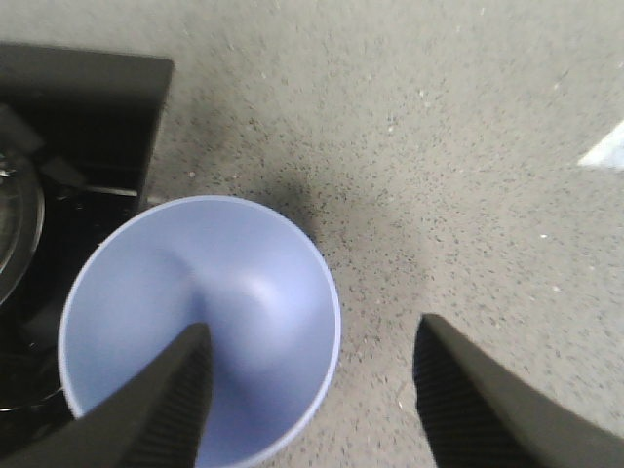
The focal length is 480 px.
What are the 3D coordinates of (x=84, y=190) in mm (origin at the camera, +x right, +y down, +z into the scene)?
(-172, -25, 357)

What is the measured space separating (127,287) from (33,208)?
0.401ft

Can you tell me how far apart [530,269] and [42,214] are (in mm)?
348

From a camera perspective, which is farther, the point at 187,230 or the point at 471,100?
the point at 471,100

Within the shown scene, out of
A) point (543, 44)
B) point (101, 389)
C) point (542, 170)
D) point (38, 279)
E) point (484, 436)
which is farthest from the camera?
point (543, 44)

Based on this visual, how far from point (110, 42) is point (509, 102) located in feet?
1.09

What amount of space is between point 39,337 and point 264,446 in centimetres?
18.3

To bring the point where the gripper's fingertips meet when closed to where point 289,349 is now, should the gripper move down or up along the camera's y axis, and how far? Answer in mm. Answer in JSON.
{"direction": "down", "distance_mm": 49}

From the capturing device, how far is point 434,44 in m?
0.40

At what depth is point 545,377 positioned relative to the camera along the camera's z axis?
0.31m

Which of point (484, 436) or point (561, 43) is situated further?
point (561, 43)

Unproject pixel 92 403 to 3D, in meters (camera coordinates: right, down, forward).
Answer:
(-0.114, 0.092, 0.246)

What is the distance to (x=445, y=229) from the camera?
34.6 centimetres

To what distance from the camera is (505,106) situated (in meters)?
0.38

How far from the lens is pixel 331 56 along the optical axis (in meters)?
0.40

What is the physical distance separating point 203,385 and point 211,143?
11.54 inches

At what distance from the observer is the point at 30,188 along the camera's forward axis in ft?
1.14

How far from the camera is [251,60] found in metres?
0.40

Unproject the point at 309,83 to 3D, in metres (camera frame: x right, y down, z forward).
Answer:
(-0.005, -0.115, 0.390)

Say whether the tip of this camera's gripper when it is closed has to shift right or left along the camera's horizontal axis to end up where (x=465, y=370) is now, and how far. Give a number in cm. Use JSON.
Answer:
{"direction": "right", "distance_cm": 2.6}

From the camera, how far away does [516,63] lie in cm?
39.3

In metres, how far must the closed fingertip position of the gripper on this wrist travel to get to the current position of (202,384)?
0.03

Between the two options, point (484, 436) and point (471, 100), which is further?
point (471, 100)

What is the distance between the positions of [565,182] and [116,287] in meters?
0.32

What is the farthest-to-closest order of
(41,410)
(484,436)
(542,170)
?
(542,170), (41,410), (484,436)

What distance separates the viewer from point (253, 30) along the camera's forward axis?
410 millimetres

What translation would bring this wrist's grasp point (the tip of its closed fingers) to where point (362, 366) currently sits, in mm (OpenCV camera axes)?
(30, 62, 197)
